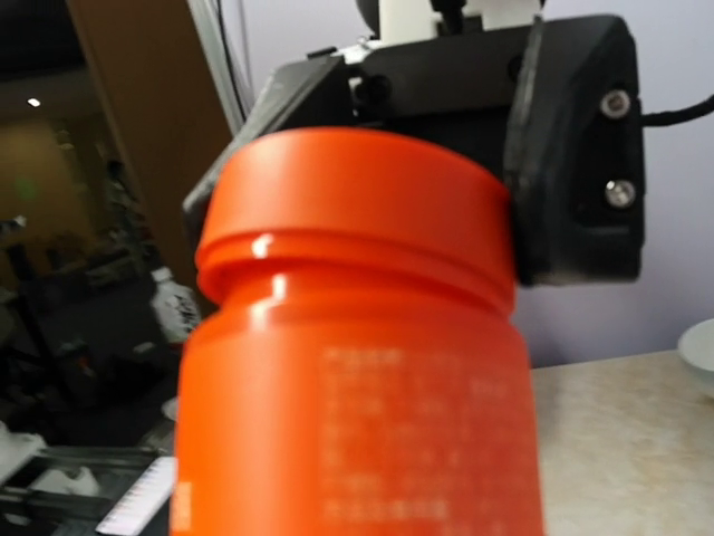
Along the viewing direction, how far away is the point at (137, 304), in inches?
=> 179.2 in from the camera.
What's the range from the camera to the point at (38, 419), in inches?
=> 110.0 in or so.
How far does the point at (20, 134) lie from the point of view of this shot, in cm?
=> Roughly 440.9 cm from the viewpoint.
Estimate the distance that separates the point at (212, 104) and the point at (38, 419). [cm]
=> About 222.8 cm, straight-line.
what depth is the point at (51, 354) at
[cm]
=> Approximately 327.4 cm.
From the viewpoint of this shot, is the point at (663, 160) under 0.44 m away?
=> No
